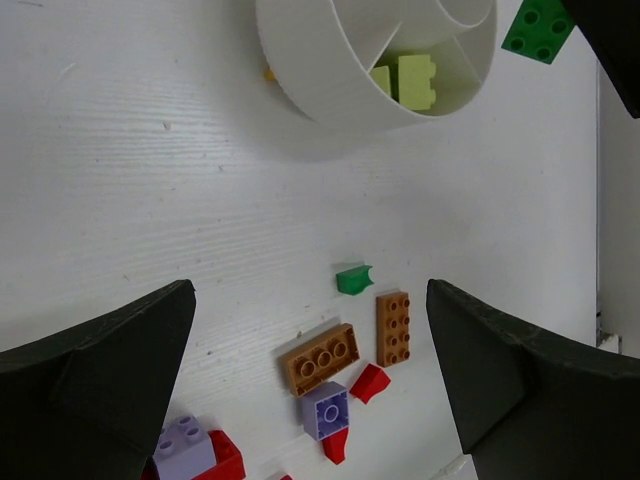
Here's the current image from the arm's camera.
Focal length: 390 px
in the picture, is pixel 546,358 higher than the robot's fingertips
No.
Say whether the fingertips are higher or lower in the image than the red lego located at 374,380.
In the image, the fingertips appear higher than the red lego located at 374,380.
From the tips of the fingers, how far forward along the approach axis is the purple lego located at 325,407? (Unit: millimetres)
9 millimetres.
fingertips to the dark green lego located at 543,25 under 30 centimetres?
yes
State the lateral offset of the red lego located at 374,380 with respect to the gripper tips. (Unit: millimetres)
Something like 50 millimetres to the right.
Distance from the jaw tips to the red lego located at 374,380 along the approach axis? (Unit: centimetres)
3.8 centimetres or so.
